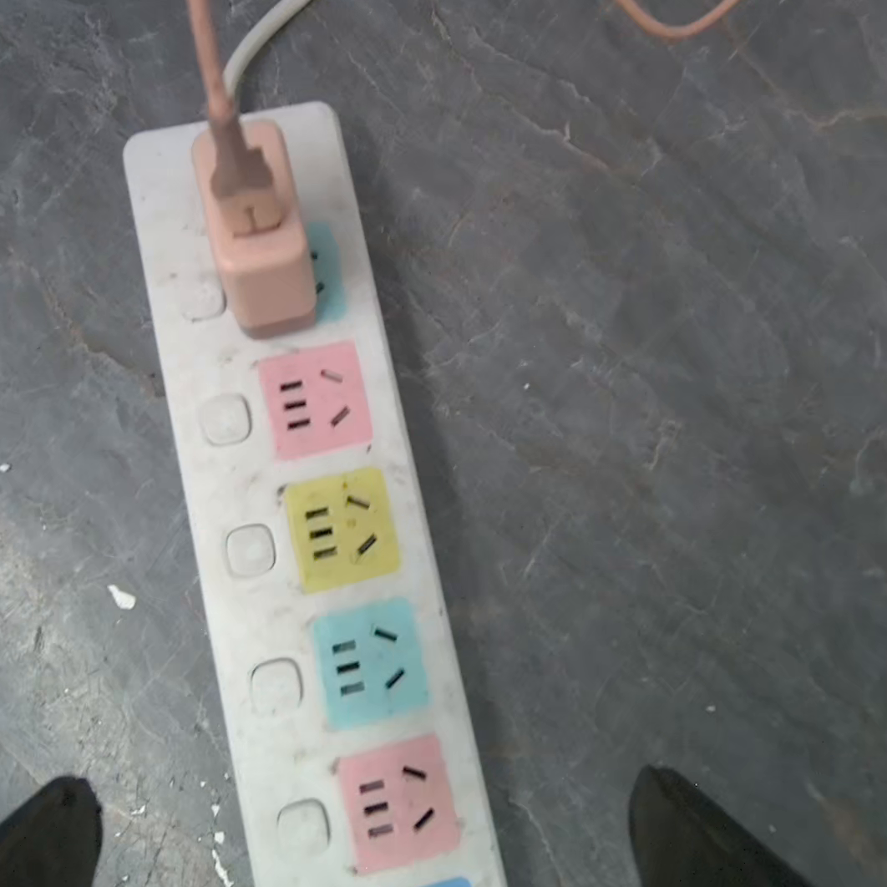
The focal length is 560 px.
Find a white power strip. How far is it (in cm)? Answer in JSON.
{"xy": [361, 790], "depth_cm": 18.2}
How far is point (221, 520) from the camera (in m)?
0.188
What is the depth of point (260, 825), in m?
0.180
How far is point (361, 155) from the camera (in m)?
0.235
